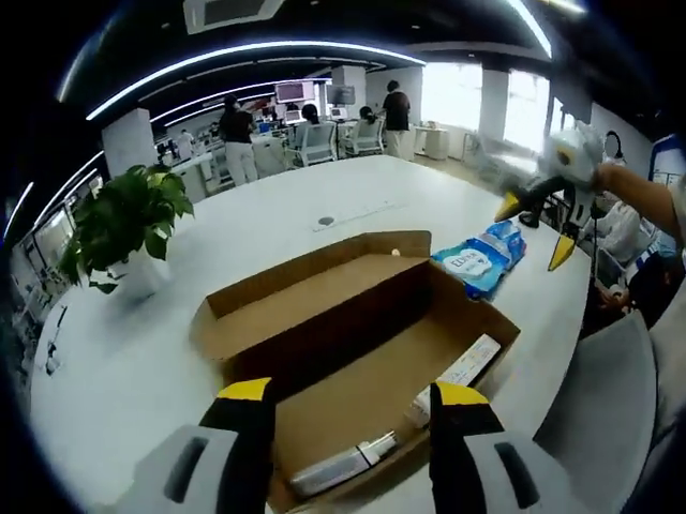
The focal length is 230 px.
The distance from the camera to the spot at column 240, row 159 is 2090 mm.
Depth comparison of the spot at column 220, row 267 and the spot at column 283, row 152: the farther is the spot at column 283, row 152.
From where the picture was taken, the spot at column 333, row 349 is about 266 mm away.
